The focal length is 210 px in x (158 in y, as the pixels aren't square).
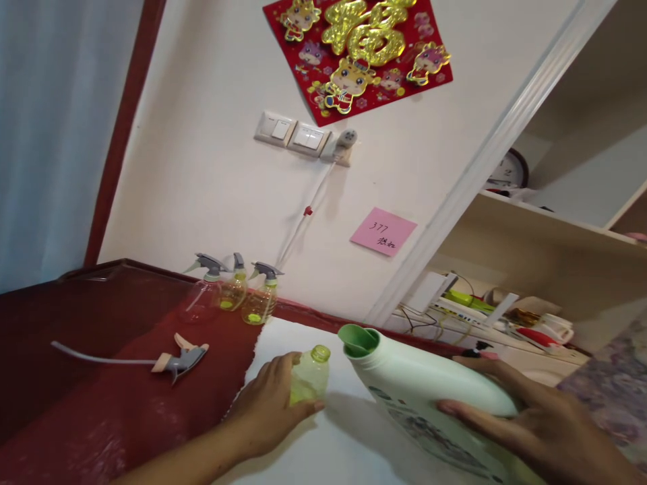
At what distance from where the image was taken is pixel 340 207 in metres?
0.572

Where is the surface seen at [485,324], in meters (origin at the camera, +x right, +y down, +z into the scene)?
(0.550, 0.374, 0.794)

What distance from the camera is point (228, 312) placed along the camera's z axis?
0.506 metres

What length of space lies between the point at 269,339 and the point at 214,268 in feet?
0.784

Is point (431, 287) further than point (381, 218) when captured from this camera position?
Yes

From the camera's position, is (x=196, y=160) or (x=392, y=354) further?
(x=196, y=160)

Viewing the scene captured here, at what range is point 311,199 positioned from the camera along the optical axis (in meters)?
0.558

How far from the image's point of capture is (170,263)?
0.593 metres

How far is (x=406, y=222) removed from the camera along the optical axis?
60.6cm

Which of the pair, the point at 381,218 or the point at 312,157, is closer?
the point at 312,157

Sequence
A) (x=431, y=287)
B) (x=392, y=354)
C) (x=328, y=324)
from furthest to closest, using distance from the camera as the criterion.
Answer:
(x=431, y=287), (x=328, y=324), (x=392, y=354)

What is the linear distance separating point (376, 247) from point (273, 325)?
38.4 cm

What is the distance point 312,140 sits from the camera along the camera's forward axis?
0.514 metres

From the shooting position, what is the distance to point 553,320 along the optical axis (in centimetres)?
92.9

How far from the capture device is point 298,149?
0.519 metres

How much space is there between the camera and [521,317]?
3.534 feet

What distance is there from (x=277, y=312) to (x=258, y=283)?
0.125 meters

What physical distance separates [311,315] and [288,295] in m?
0.103

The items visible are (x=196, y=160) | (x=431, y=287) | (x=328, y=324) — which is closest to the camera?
(x=196, y=160)

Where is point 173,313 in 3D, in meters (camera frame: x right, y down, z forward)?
(-0.339, 0.213, 0.447)

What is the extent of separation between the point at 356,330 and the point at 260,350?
0.247 m

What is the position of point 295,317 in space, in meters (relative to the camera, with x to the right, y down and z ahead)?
(-0.083, 0.284, 0.605)

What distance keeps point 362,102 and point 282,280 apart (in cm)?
62.9
